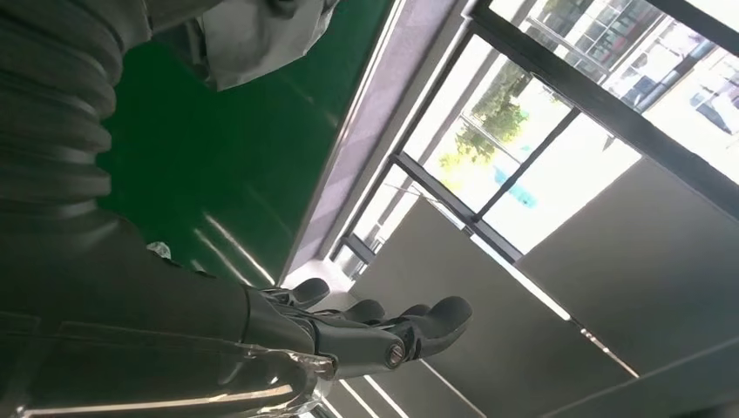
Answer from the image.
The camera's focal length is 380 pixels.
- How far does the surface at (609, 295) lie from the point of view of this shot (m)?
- Its depth is about 2.08 metres.
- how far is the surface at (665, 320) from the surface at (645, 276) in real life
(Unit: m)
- Best guess: 0.26 metres.
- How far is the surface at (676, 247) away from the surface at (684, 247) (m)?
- roughly 0.03 metres
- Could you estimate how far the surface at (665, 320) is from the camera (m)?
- The surface at (665, 320) sits about 1.95 metres away.
